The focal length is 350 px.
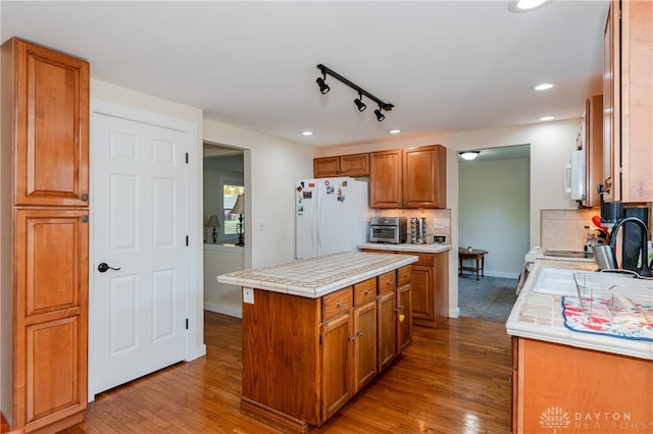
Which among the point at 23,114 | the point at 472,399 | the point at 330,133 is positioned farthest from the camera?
the point at 330,133

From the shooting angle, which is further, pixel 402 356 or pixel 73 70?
pixel 402 356

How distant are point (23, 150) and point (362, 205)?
345cm

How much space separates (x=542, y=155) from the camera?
386 centimetres

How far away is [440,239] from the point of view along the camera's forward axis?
4.48 m

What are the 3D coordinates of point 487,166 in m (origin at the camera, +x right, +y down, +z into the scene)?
(3.23, -1.01, 7.04)

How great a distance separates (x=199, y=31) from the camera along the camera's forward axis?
1.88m

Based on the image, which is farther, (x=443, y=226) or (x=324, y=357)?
(x=443, y=226)

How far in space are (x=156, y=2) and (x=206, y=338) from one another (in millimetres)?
3161

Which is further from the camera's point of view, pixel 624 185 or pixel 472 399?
pixel 472 399

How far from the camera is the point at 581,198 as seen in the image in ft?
9.36

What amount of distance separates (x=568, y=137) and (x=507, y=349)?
231 cm

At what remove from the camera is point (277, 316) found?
7.02ft

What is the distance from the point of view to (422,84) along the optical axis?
105 inches

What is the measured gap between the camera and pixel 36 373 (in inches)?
79.7

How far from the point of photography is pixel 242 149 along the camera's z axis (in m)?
4.10

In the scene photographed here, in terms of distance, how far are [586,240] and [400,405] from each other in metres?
2.75

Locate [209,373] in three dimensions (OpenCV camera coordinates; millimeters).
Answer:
(-974, 1306, 2924)

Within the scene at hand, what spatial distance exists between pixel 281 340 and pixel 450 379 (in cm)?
150

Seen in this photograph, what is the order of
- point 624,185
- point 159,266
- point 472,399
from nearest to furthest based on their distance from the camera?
point 624,185
point 472,399
point 159,266

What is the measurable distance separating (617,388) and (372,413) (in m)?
1.45

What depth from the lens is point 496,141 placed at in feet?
13.4

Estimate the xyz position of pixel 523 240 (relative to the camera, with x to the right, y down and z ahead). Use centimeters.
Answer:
(376, 46, 669)
